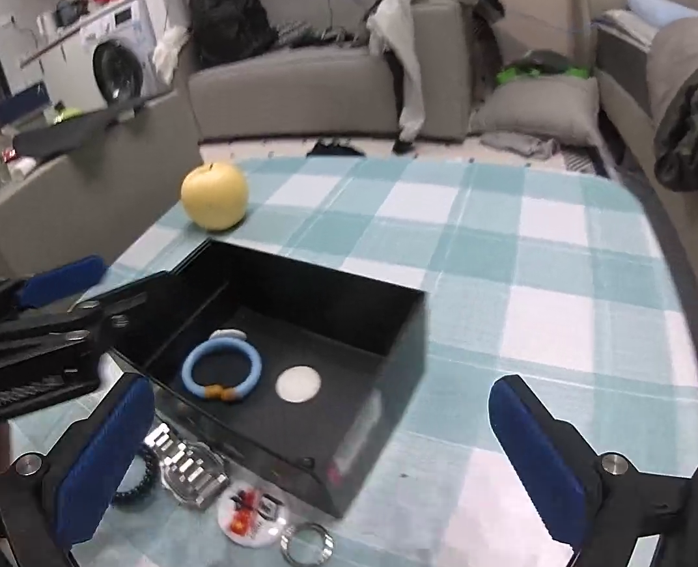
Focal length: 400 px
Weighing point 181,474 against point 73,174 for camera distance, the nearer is point 181,474.
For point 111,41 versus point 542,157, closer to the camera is point 542,157.
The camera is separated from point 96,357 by 10.7 cm.
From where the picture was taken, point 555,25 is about 135.3 cm away.
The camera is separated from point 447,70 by 114.1 cm.
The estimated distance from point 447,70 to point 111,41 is 174.5 cm.
